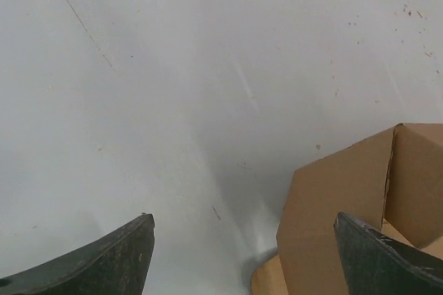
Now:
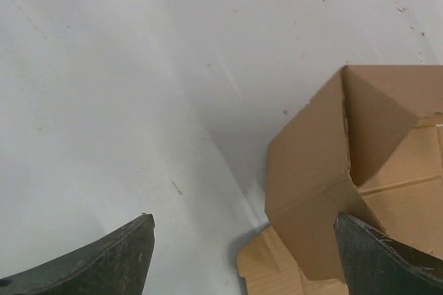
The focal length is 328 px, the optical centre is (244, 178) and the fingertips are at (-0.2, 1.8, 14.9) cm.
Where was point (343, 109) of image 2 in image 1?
[389, 167]
